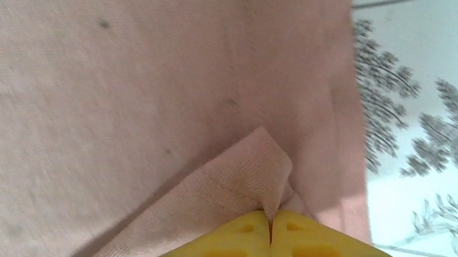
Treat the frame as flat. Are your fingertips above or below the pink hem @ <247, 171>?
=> below
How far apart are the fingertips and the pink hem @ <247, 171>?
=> 0.018 m
